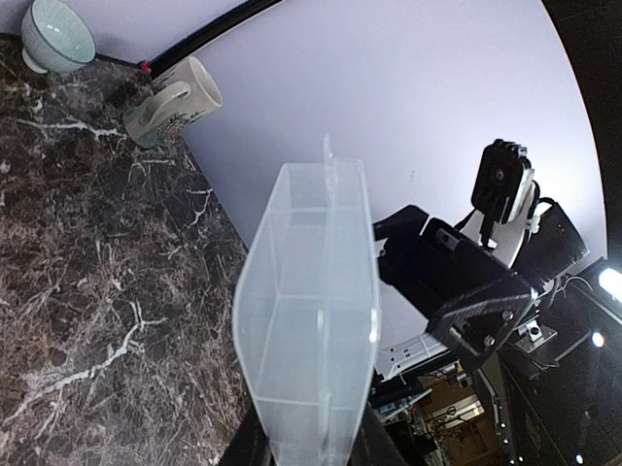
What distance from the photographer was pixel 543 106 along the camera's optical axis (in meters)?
0.64

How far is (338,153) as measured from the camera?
0.71 metres

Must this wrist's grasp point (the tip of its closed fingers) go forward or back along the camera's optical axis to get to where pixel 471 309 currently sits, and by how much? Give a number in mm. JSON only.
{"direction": "forward", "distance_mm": 74}

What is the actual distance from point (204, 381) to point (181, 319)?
0.08m

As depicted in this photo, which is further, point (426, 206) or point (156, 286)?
point (426, 206)

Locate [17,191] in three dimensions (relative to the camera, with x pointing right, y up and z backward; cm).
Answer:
(-25.3, 3.8, -22.0)

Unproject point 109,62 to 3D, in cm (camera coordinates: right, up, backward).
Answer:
(-33.1, 29.4, -45.3)

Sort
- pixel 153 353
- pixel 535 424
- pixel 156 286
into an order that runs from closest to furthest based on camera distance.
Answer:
pixel 153 353, pixel 156 286, pixel 535 424

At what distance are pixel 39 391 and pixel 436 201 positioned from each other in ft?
2.54

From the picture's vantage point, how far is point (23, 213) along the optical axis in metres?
0.22

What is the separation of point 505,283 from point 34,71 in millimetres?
508

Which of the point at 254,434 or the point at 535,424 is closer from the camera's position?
the point at 254,434

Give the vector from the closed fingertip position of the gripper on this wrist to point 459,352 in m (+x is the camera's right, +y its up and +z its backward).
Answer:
(0.097, -0.021, -0.094)

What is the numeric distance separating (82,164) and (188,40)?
0.46 m

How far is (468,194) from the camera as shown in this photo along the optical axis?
2.362ft

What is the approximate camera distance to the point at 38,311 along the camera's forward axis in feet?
0.66

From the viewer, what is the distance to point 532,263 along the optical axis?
0.24m

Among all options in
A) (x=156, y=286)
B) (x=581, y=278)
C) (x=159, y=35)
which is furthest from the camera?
(x=581, y=278)

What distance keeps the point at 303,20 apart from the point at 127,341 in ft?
2.27

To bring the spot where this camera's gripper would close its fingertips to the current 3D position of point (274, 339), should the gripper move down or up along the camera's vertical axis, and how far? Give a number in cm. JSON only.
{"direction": "up", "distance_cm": 3.7}

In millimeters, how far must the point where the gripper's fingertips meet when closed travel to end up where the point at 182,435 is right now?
270

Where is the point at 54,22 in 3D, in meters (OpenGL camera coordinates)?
(-0.307, 0.262, -0.275)

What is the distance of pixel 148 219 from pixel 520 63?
0.85m

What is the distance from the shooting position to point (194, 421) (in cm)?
30.7

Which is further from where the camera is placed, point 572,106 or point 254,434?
point 572,106

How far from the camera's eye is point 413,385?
0.88m

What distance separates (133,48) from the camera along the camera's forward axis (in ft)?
1.73
